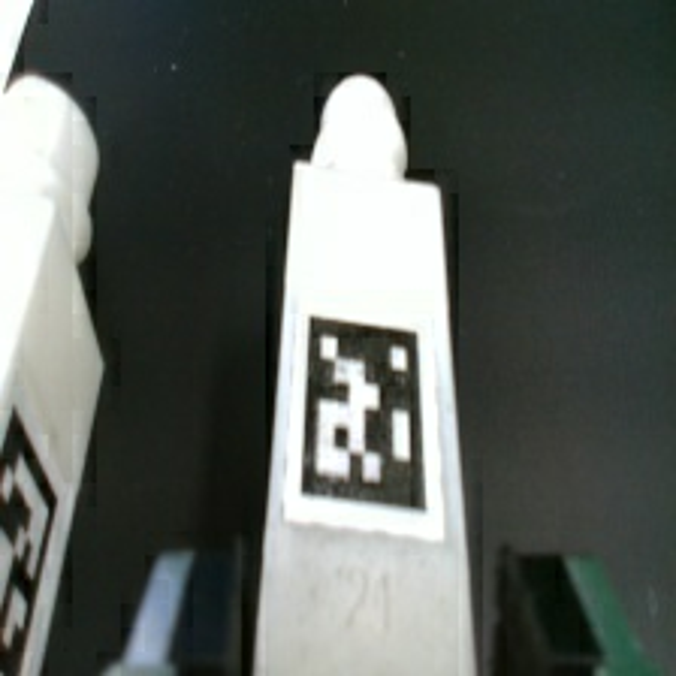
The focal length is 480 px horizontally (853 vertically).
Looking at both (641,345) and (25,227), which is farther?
(641,345)

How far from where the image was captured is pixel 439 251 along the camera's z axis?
0.309 ft

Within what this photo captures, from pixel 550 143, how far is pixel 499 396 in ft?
0.215

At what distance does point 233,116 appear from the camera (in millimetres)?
145

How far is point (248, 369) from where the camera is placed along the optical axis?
0.376 feet

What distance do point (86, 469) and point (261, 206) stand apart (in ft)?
0.189

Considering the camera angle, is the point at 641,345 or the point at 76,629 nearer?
the point at 76,629

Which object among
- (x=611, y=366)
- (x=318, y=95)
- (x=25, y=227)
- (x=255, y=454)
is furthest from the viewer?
(x=318, y=95)

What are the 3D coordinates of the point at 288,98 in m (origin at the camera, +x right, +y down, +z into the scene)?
(-0.017, -0.042, 0.151)

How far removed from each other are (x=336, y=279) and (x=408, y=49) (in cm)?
9.7

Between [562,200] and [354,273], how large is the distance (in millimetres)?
91

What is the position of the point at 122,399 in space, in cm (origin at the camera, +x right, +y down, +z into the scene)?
(-5.0, 0.9, 10.8)

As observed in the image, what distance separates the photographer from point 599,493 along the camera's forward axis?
4.51 inches

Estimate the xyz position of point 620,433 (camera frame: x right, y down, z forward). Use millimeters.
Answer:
(70, 14, 121)

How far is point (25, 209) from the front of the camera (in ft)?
0.276

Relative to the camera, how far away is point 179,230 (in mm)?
127

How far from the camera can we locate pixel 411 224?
0.096 m

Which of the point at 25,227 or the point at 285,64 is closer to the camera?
the point at 25,227

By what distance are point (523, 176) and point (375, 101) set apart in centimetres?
5.6

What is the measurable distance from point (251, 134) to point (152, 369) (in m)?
0.053

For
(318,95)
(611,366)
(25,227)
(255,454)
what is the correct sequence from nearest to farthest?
(25,227) < (255,454) < (611,366) < (318,95)

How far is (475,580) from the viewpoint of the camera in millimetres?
104

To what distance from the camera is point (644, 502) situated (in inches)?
4.52
